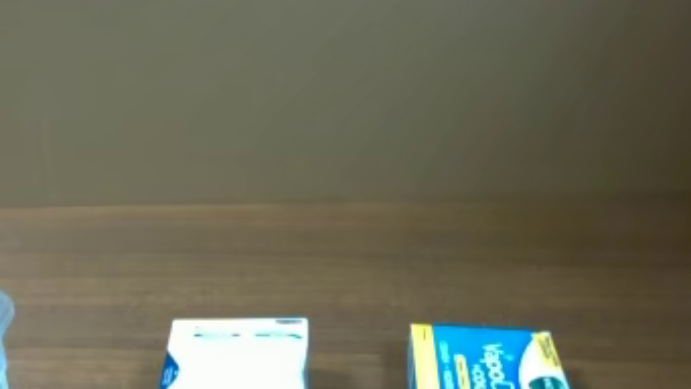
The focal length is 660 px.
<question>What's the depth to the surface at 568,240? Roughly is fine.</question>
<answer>In camera coordinates, the surface at 568,240 has a depth of 58 cm.</answer>
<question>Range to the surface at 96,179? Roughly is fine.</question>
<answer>From the viewpoint of this photo, the surface at 96,179 is 60 cm away.</answer>
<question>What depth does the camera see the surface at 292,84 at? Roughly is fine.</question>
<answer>From where the picture was taken, the surface at 292,84 is about 59 cm away.</answer>
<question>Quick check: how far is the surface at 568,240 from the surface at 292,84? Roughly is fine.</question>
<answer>The Euclidean distance from the surface at 568,240 to the surface at 292,84 measures 27 cm.</answer>
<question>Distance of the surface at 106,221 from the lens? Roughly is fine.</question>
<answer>Judging by eye, the surface at 106,221 is 58 cm from the camera.</answer>
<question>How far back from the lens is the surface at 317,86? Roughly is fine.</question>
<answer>From the viewpoint of this photo, the surface at 317,86 is 59 cm away.</answer>
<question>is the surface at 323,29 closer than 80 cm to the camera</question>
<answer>yes</answer>
